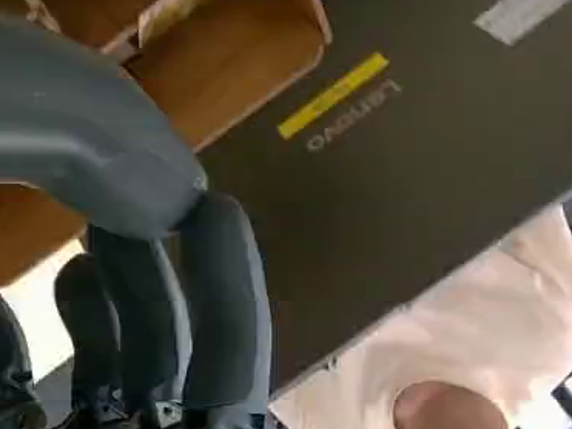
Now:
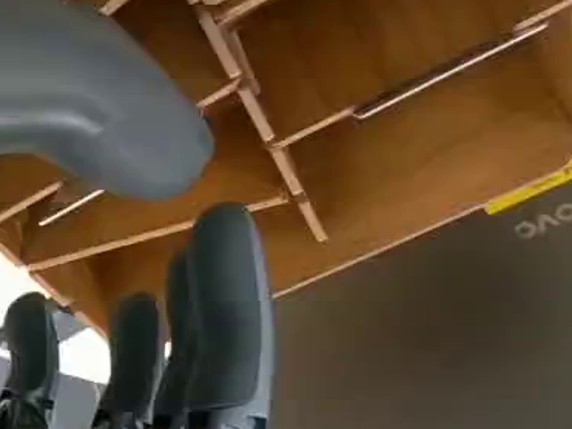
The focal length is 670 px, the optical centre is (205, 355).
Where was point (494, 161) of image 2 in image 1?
[264, 64]
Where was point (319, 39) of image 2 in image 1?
out of view
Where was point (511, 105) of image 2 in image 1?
[268, 21]
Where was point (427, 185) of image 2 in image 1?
[218, 93]
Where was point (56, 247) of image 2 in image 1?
out of view
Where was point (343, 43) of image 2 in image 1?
out of view
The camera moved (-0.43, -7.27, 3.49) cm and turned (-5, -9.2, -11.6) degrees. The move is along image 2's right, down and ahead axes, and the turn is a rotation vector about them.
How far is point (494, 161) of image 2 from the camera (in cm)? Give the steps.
Match in image 1: (264, 64)
Lens distortion: small
Corrected for the turn = (264, 64) rotated by (5, 9.2, 11.6) degrees = (448, 11)
Shift in y = 11 - 161 = -150 px
Pixels from centre = 11 - 355 = -344 px
Depth = (focal length * move down - pixels from centre * move ahead) / shift = (670 * (-7.27) - (-344) * 3.49) / (-150) = (-4870.9 - (-1200.56)) / (-150) = -3670.34 / (-150) = 24.5 cm
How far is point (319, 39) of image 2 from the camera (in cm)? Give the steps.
Match in image 1: out of view, so can't triangulate
Estimated depth: about 22.7 cm
